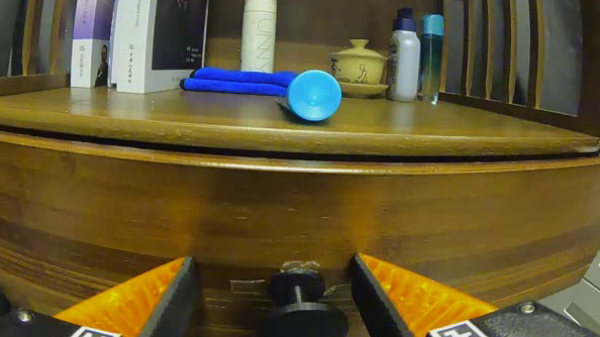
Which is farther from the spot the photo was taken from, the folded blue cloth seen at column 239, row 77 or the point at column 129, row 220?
It's the folded blue cloth seen at column 239, row 77.
